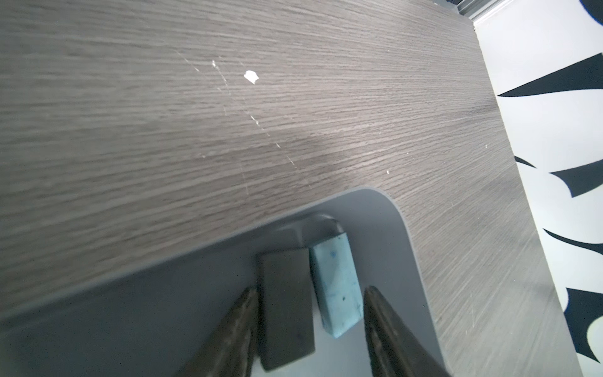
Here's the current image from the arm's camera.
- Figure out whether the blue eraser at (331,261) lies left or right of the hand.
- right
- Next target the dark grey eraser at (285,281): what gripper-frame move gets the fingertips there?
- 0.9 cm left; 1.1 cm up; 0.0 cm forward
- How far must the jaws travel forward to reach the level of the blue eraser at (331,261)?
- 1.5 cm
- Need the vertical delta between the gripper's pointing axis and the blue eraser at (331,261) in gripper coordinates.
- 0.7 cm up
